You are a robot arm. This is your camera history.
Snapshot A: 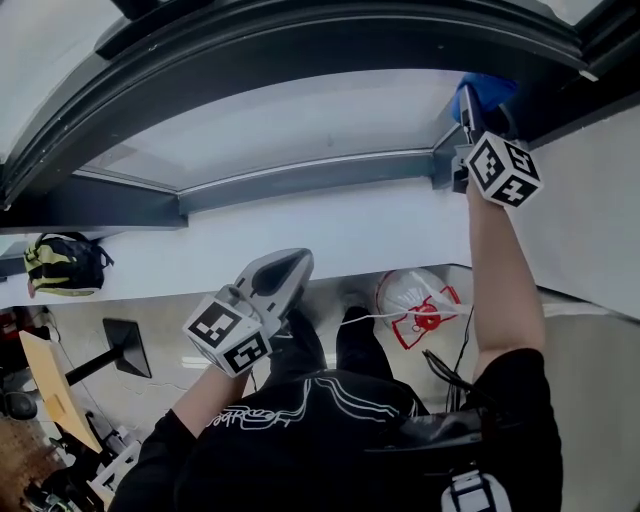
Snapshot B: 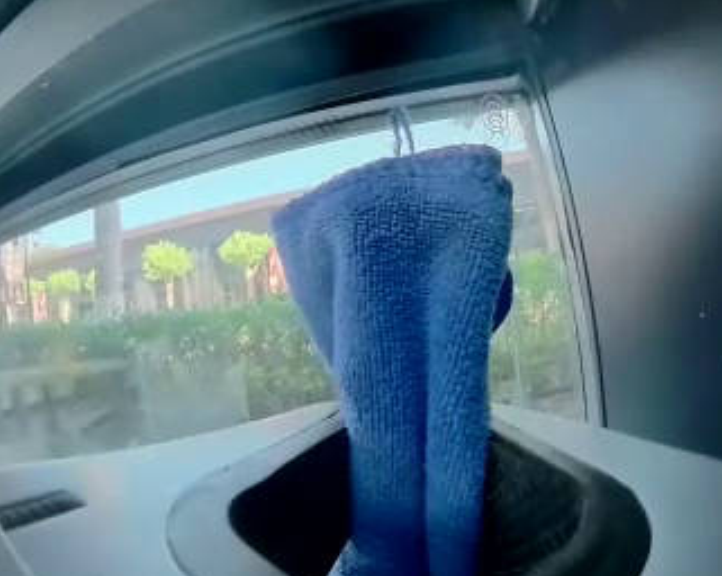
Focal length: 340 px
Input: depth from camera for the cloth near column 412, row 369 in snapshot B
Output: 3.2 inches
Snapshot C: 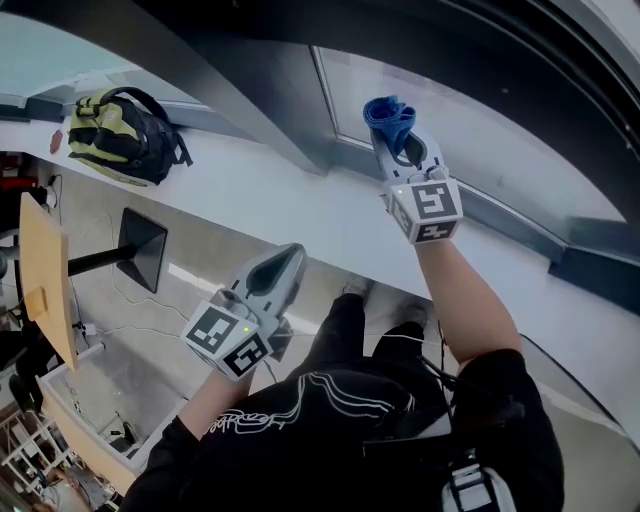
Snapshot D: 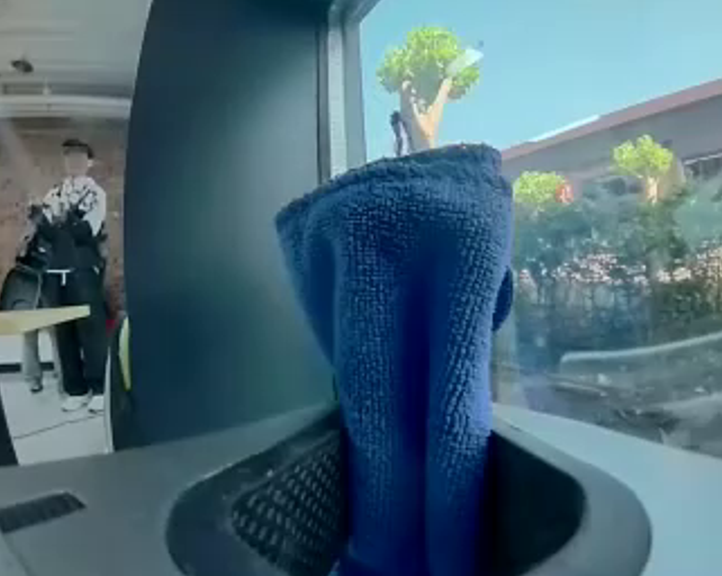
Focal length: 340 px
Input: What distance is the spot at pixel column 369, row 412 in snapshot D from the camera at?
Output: 3.3 inches
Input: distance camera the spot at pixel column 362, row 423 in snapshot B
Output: 3.4 inches
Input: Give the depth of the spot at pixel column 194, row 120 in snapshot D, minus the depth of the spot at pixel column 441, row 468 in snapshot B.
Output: 3.8 inches
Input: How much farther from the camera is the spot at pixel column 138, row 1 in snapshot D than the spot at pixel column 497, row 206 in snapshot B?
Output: 67.8 inches
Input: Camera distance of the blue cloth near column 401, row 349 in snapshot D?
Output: 3.1 inches
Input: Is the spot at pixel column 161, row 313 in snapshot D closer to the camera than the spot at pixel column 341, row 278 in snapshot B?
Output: no
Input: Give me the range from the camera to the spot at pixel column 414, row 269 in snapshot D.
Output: 3.1 inches
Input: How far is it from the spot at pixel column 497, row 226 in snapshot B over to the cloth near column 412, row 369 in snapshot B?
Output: 1.7 inches
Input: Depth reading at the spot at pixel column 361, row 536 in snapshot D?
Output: 3.7 inches
